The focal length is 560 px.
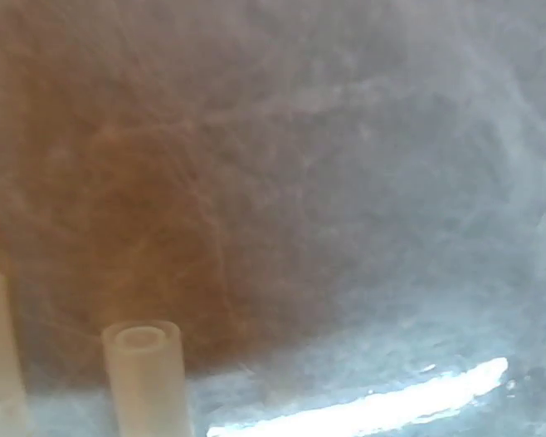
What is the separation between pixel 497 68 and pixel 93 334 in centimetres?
10.1

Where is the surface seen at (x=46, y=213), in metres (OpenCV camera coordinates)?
(-0.044, -0.001, 0.102)

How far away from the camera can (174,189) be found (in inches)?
4.13

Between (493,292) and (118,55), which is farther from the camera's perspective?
(493,292)

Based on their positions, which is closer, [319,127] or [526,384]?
[319,127]

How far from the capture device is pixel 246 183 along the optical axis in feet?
0.350

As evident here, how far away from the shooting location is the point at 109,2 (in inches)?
3.75

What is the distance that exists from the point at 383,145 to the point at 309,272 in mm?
29

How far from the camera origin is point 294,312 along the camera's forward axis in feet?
0.374

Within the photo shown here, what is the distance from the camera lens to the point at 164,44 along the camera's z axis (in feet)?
0.324

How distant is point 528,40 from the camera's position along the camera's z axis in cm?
10.9

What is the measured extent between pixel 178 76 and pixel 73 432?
8.0 cm

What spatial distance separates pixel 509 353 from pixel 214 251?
76 mm

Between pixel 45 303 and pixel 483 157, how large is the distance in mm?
97

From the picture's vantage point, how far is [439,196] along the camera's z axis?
0.114 m

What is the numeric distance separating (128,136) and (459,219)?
0.070 m

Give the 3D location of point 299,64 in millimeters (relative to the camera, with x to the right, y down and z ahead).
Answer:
(5, -29, 103)

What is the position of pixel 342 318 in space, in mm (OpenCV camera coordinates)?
(14, 21, 116)

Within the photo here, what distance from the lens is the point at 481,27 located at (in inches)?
4.20

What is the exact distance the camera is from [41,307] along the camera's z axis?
106mm

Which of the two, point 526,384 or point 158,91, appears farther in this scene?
point 526,384
